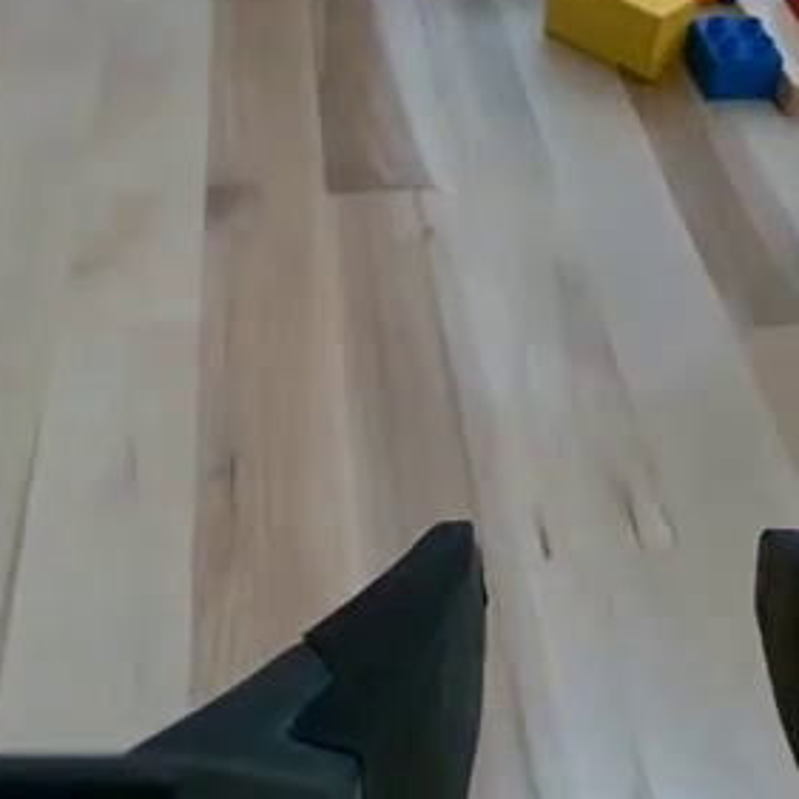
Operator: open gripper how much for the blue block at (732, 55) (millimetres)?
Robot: 41 mm
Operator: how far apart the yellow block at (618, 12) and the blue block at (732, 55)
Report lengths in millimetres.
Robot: 53 mm
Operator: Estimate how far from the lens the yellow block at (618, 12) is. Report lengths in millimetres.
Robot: 402 mm
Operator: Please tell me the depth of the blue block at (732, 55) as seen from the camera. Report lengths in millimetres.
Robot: 397 mm
